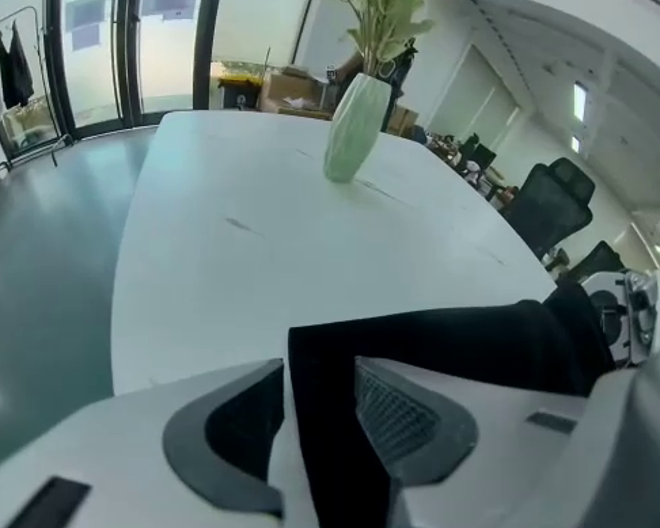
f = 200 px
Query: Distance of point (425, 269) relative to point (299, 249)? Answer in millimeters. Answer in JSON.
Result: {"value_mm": 136}
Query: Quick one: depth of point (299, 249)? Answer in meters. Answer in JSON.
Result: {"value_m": 0.173}
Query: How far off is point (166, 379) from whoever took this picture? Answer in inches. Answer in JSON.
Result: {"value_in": 3.4}
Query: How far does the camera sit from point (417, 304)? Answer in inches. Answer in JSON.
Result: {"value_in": 6.9}
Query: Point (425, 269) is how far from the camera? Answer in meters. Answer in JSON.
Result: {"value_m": 0.210}
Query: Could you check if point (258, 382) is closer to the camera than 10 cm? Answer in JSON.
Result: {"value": true}
